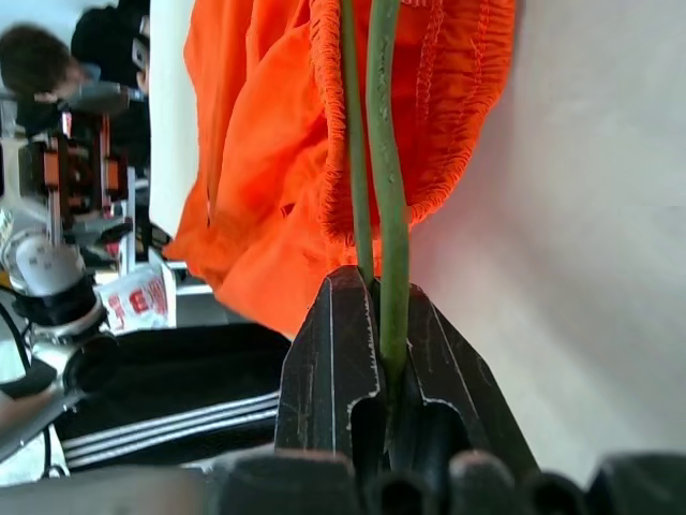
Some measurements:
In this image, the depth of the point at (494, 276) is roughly 0.137 m.
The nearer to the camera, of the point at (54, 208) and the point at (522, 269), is the point at (522, 269).
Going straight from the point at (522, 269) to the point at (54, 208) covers 0.264 m.
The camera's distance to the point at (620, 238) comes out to 0.106 m.
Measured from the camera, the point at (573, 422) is 0.118 m away.
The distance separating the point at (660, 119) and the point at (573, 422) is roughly 0.082 m.
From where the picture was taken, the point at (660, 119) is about 0.097 m away.
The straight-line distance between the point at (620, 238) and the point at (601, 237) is 0.004 m.
